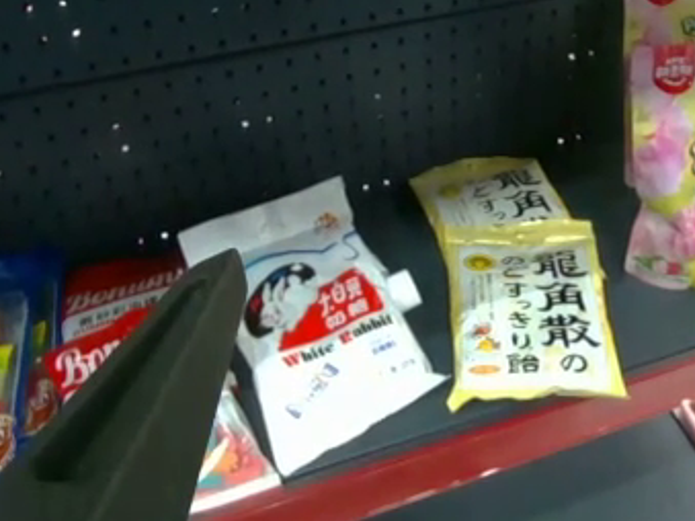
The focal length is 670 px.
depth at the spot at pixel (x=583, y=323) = 50.4 centimetres
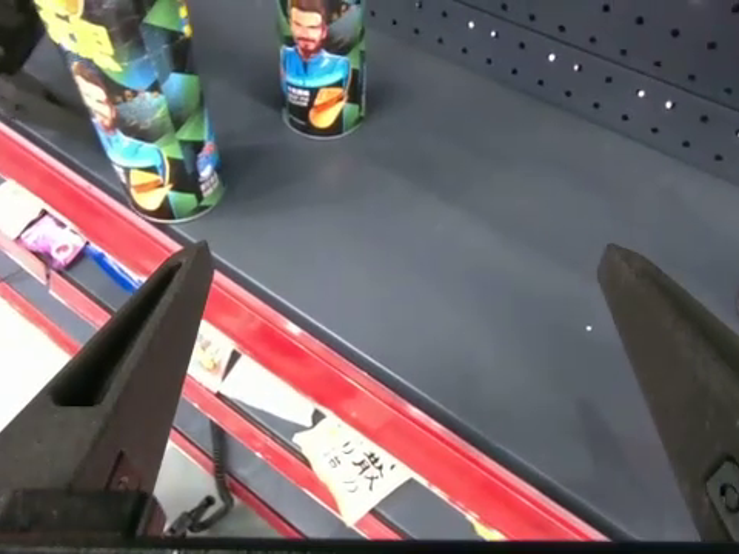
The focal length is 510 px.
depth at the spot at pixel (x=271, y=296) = 30.7 centimetres
